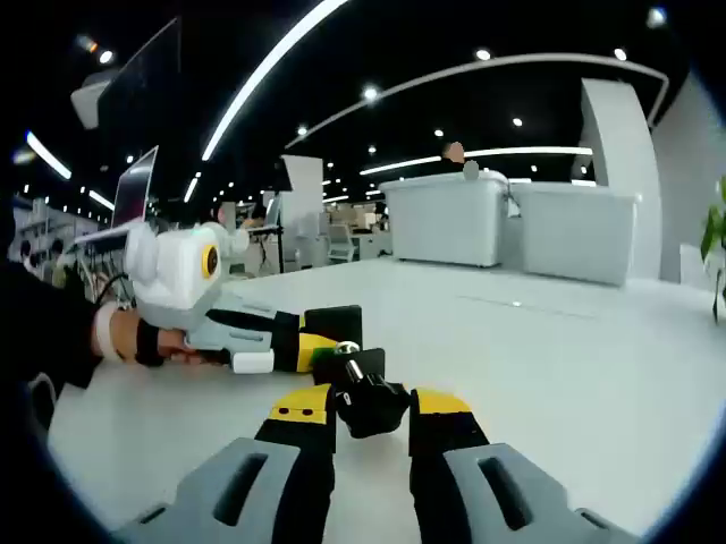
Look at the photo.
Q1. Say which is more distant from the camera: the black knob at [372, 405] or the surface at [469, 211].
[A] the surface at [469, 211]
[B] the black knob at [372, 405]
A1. A

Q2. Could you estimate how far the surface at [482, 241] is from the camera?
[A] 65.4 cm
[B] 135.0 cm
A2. A

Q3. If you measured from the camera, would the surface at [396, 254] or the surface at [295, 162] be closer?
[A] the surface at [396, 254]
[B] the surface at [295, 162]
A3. A

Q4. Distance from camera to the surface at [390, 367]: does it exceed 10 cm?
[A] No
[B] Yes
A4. B

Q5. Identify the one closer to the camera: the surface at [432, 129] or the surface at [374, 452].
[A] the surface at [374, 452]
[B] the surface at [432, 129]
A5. A

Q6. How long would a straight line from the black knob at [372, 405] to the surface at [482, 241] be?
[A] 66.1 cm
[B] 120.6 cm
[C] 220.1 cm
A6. A

